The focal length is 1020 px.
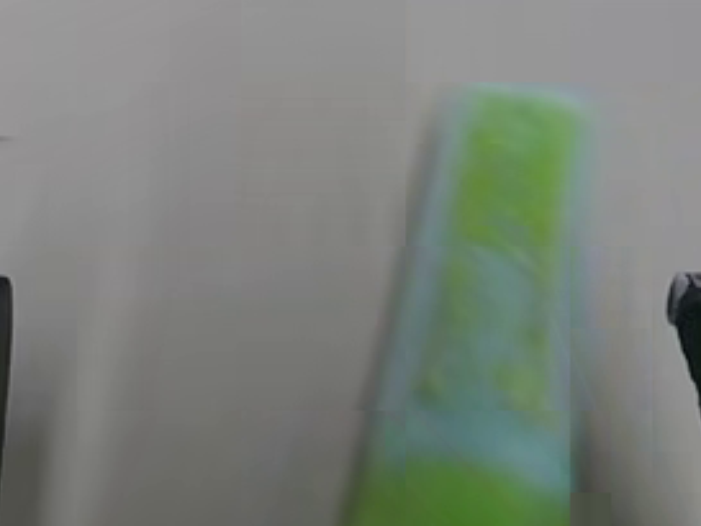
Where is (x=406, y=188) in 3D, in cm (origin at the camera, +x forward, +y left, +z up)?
(16.3, -0.9, 1.2)

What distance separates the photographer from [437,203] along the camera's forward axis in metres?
0.156

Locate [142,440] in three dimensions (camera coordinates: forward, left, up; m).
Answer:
(0.129, 0.027, -0.023)

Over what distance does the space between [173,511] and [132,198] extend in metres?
0.057

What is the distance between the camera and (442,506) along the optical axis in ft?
0.375

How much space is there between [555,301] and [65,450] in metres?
0.067

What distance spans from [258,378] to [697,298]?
0.192 feet

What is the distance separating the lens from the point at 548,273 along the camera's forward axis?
0.463 ft

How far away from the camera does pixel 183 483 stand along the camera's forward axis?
0.125 m

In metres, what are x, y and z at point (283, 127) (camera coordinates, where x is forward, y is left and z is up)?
(0.173, 0.012, 0.023)

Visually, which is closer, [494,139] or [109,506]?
[109,506]

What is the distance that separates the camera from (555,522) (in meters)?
0.116

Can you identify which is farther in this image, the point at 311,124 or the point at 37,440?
the point at 311,124

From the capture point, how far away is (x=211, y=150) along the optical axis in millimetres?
169

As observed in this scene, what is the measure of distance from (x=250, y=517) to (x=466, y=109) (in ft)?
0.266

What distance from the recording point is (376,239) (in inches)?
6.11

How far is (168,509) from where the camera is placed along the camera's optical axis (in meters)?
0.122

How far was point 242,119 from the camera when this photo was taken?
175mm

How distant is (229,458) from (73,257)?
43mm

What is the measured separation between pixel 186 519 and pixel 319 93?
8.6cm
